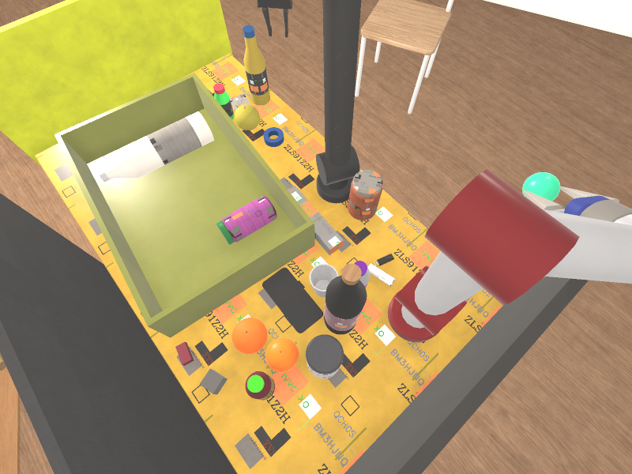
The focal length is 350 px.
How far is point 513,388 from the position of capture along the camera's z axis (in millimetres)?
1606

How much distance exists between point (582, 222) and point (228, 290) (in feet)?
2.135

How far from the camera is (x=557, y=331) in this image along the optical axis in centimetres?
171.8

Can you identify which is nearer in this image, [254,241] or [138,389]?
[254,241]

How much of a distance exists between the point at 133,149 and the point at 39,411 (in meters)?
0.622

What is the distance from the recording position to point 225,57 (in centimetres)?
121.9

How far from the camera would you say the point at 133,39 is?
3.253 feet

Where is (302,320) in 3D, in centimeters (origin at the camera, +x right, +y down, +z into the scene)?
(-3.0, 19.1, 80.9)

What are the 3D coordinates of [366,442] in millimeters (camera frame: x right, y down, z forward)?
(102, 412, 709)

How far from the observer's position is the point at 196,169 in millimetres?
1004

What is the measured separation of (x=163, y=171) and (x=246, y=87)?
0.399 metres

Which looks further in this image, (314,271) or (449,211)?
(314,271)

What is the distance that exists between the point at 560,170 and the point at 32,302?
2.574m

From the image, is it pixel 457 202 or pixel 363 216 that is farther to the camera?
pixel 363 216

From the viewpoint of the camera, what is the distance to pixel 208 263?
2.878ft

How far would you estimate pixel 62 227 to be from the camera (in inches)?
77.86

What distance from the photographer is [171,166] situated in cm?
101.0
